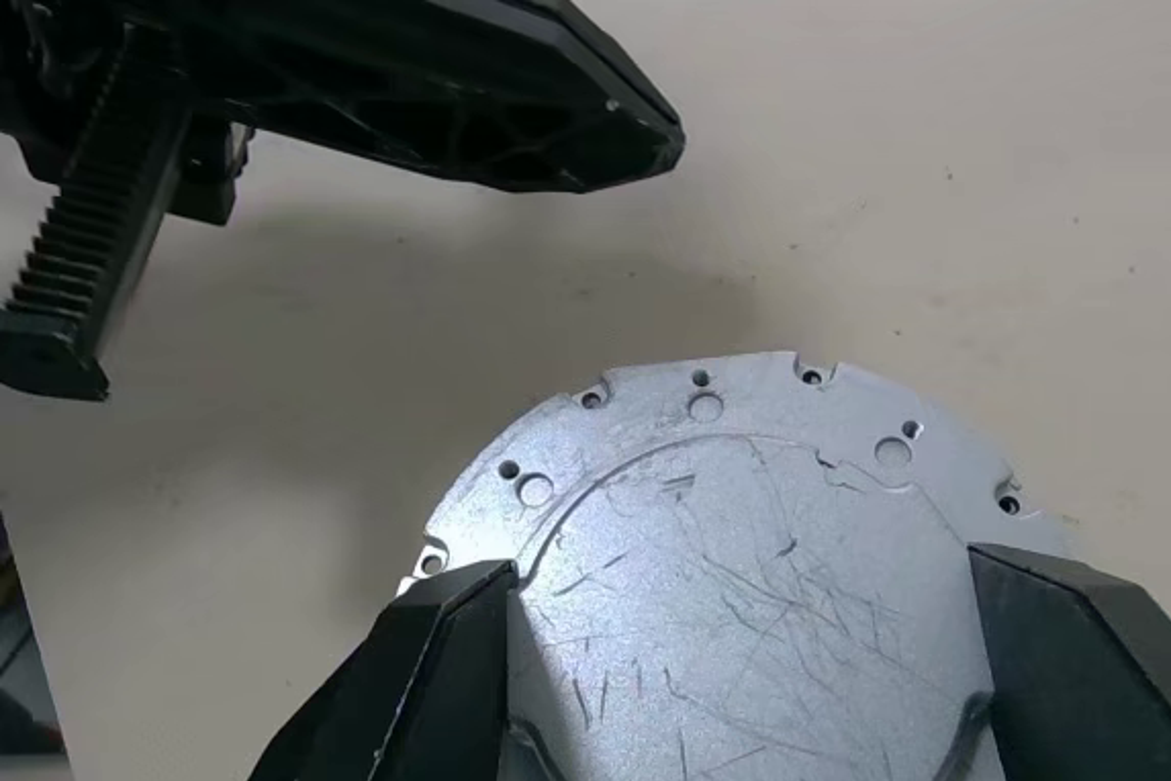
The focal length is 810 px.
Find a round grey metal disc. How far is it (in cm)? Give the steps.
Position in the image: (746, 655)
Edge pixels: (551, 398), (933, 780)
Size in pixels = √((933 − 551)² + (780 − 398)²) = 540 px
Real size ≈ 6.7 cm
Depth = focal length × real size ÷ size in pixels = 810 × 6.7 ÷ 540 = 10.1 cm
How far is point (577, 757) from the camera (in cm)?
9.2
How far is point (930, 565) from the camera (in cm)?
9.7
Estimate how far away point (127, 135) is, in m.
0.101
